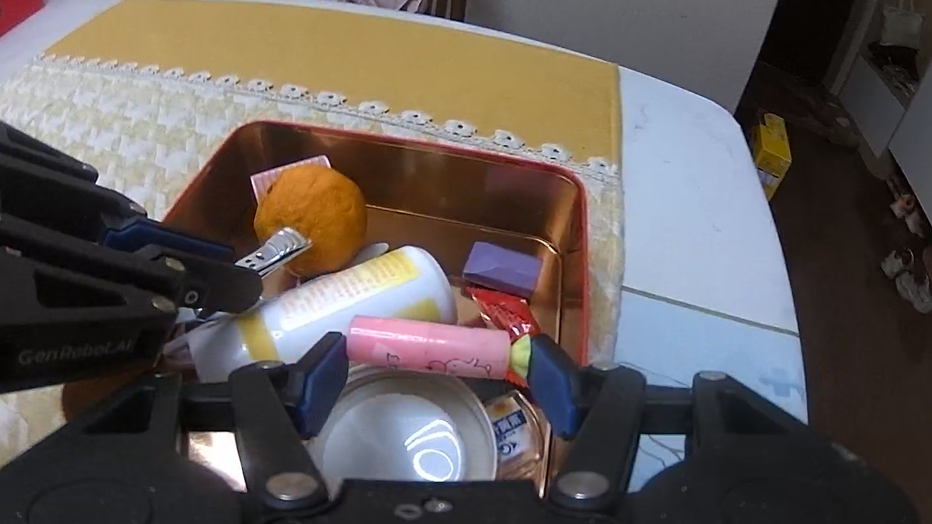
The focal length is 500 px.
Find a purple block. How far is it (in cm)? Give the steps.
Pixel: (496, 268)
Edges: (467, 259), (537, 279)
Apparent size = √((537 - 467)² + (279 - 259)²) = 73 px
Actual size ≈ 3.7 cm
Depth = focal length × actual size / apparent size = 500 × 3.7 / 73 = 25.3 cm
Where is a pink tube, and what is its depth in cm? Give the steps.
Pixel: (396, 343)
Edges: (425, 370), (430, 323)
Apparent size = √((430 - 425)² + (370 - 323)²) = 47 px
Actual size ≈ 1.4 cm
Depth = focal length × actual size / apparent size = 500 × 1.4 / 47 = 14.9 cm
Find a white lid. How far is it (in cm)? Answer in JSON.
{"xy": [411, 426], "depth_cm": 16.9}
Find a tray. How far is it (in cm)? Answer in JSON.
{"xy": [441, 199], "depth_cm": 26.6}
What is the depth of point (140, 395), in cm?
7.6
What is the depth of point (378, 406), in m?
0.18
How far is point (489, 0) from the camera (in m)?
1.11
